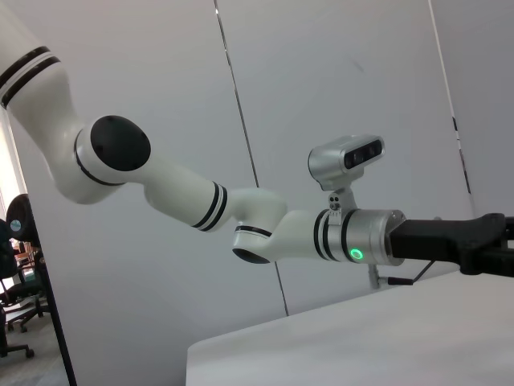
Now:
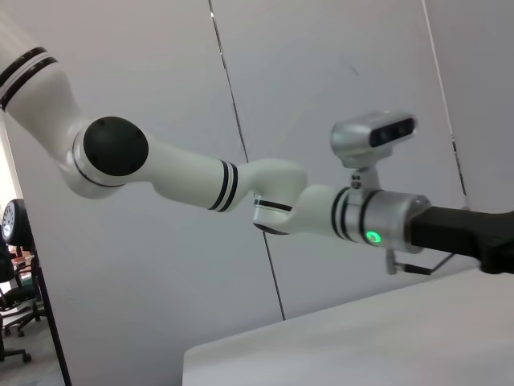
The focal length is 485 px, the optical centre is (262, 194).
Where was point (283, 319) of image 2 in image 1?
[286, 315]
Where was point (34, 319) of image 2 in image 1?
[37, 315]
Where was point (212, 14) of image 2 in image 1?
[217, 11]
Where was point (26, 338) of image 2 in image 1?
[29, 334]
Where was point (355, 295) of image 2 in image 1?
[358, 293]
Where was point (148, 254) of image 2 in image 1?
[152, 250]
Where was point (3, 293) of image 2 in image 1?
[6, 288]
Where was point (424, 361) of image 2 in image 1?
[427, 359]
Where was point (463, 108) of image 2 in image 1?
[467, 106]
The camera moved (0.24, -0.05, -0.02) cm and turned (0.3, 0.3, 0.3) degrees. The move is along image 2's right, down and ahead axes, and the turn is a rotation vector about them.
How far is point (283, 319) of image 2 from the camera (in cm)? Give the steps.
Match in image 1: (286, 315)
Lens distortion: small
With the camera's turn undone = (286, 315) rotated by (-0.3, -0.3, -0.3) degrees = (284, 318)
Shift in x = 284 − 283 = 1 px, too small to triangulate
Depth by eye ≈ 90.9 cm
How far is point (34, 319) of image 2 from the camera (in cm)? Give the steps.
Match in image 1: (37, 315)
Lens distortion: small
With the camera's turn undone = (37, 315) rotated by (-0.3, -0.3, -0.3) degrees = (34, 319)
Shift in x = 34 − 34 = 0 px, too small to triangulate
Depth by eye ≈ 314.0 cm
